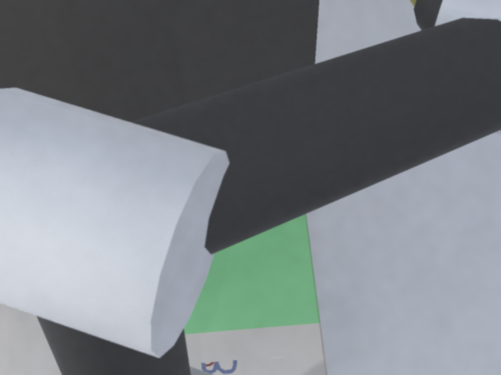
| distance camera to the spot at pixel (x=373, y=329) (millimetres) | 1742 |
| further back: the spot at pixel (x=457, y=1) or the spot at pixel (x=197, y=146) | spot at pixel (x=457, y=1) |
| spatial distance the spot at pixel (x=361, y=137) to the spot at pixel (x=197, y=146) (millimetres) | 115 |
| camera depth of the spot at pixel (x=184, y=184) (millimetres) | 466 |
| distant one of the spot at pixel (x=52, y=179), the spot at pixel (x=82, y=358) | spot at pixel (x=82, y=358) |
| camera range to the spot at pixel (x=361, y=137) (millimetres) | 577 |
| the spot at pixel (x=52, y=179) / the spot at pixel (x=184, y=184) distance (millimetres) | 57 |
